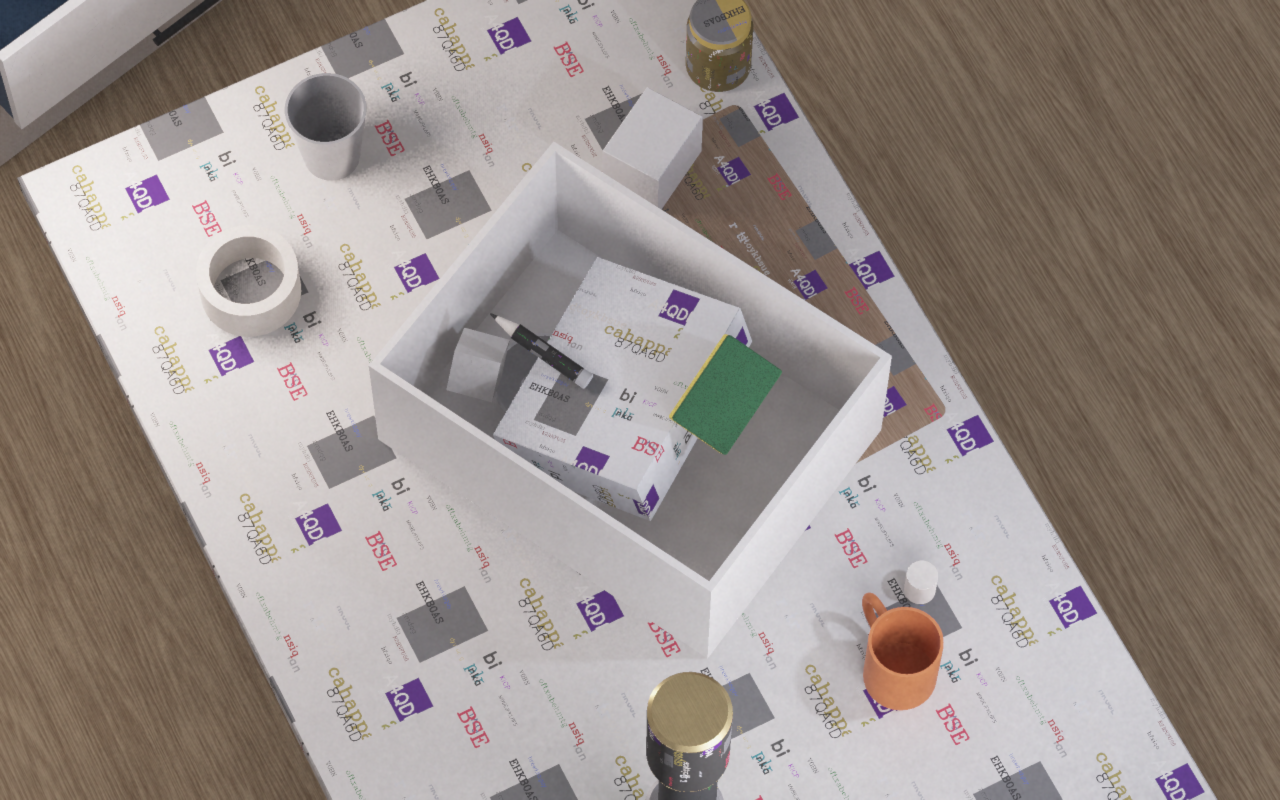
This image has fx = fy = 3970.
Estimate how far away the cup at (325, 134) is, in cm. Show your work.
True span ~ 11.0 cm
Endpoints: (325, 73), (325, 179)
Span in pixels = 179 - 73 = 106 px
Distance from the camera = focal length * true span / span in pixels = 3970 * 11.0 / 106 = 412.0 cm
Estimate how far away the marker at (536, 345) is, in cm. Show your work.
True span ~ 11.7 cm
Endpoints: (490, 313), (588, 382)
Span in pixels = sqrt((588 - 490)**2 + (382 - 313)**2) = 120 px
Distance from the camera = focal length * true span / span in pixels = 3970 * 11.7 / 120 = 387.1 cm
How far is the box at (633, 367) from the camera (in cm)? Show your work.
True span ~ 22.6 cm
Endpoints: (566, 486), (679, 286)
Span in pixels = sqrt((679 - 566)**2 + (486 - 286)**2) = 230 px
Distance from the camera = focal length * true span / span in pixels = 3970 * 22.6 / 230 = 390.1 cm
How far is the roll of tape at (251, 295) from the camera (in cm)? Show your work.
True span ~ 11.2 cm
Endpoints: (238, 226), (259, 335)
Span in pixels = sqrt((259 - 238)**2 + (335 - 226)**2) = 111 px
Distance from the camera = focal length * true span / span in pixels = 3970 * 11.2 / 111 = 400.6 cm
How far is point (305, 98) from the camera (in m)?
4.02
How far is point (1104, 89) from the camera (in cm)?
489.3
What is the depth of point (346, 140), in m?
3.98
